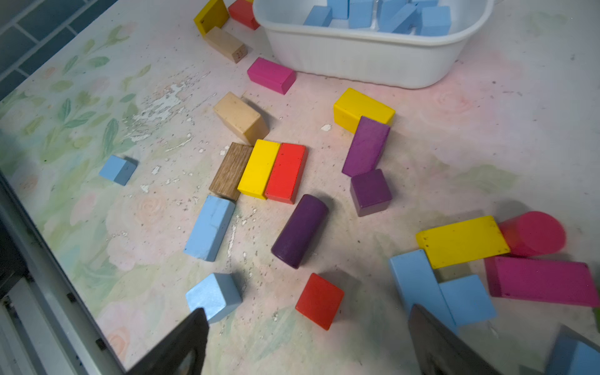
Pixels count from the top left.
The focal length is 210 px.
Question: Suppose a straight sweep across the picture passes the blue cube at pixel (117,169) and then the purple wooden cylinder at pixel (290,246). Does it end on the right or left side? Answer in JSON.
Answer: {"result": "right"}

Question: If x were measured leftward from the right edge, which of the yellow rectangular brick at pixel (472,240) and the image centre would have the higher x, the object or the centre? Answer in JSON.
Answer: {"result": "the centre"}

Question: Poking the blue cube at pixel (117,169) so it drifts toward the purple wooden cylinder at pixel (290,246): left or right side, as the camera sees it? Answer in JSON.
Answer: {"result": "left"}

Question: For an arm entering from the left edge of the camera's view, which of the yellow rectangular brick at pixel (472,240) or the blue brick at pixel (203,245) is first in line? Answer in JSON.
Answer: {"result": "the blue brick"}

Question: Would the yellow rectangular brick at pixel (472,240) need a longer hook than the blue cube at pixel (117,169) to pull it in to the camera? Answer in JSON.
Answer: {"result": "no"}

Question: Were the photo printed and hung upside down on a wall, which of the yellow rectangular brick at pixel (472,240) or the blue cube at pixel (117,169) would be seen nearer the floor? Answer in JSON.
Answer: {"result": "the blue cube"}

